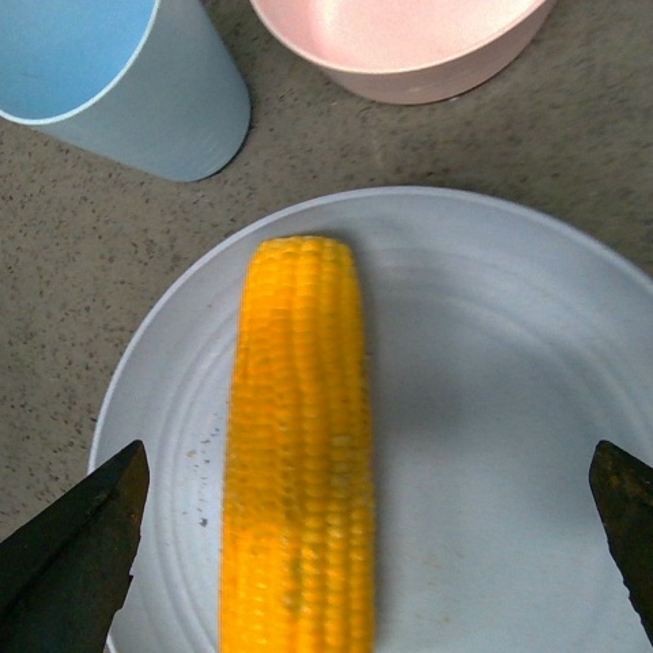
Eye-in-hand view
how far is the corn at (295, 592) away from the gripper tips
[a] 77 millimeters
[b] 51 millimeters
[c] 116 millimeters

[a]

gap between jaw tips and the plate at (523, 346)?
[a] 103 millimeters
[b] 48 millimeters

[a]

